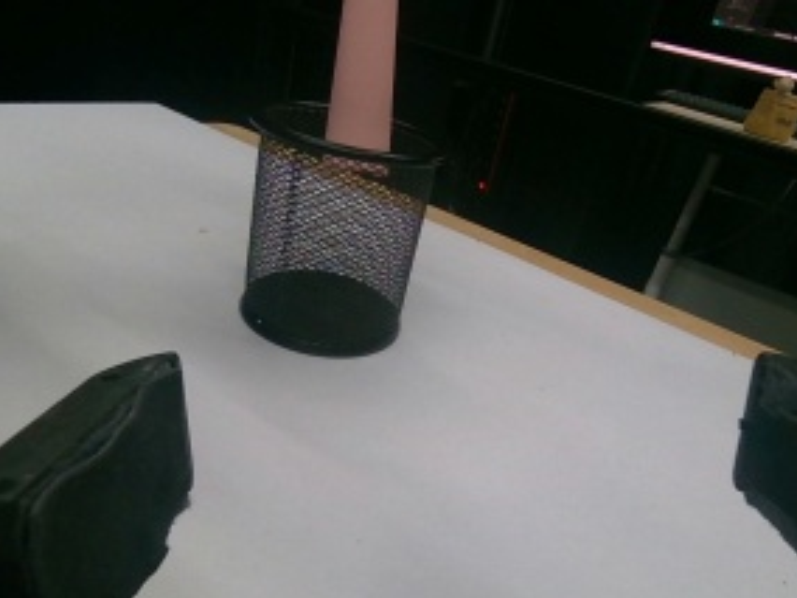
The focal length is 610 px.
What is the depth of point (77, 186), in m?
0.404
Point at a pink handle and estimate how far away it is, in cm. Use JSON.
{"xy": [363, 71], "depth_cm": 26.2}
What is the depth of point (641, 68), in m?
1.442
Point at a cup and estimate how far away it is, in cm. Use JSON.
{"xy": [332, 234], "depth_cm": 26.2}
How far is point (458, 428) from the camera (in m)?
0.265
